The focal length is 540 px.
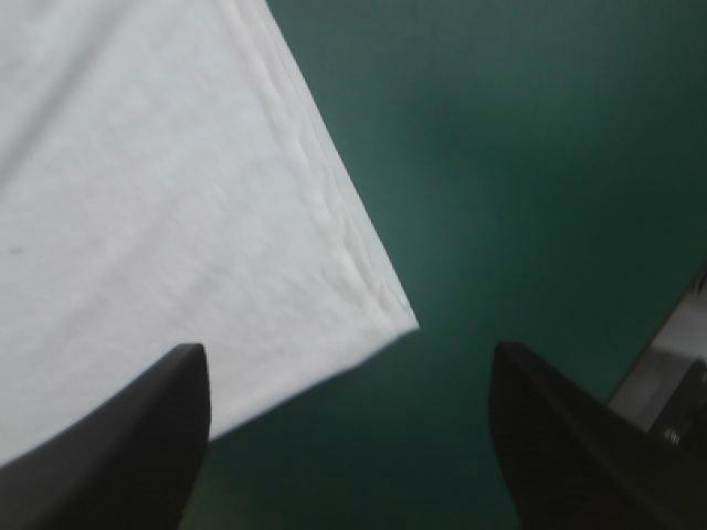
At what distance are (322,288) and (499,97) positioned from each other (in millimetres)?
151

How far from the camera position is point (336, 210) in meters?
0.297

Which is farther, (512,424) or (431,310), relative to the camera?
(431,310)

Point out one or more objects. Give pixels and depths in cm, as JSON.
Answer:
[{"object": "hem", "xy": [331, 210], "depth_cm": 29.6}]

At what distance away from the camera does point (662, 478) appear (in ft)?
0.227

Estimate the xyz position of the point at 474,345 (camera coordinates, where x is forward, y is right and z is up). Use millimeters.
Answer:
(301, 69, -59)

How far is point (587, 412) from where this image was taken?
0.087 metres

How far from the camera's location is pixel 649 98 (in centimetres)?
33.2

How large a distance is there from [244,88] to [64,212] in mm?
112

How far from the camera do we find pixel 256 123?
296mm

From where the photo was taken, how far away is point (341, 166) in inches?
11.84

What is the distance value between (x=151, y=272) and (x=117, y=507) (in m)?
0.212

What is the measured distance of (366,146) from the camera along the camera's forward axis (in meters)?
0.305

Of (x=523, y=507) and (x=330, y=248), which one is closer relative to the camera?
(x=523, y=507)

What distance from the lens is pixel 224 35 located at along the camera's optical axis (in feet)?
0.988

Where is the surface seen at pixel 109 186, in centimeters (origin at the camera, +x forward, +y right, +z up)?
(28.0, -12.2, 2.6)

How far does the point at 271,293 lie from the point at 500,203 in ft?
0.455
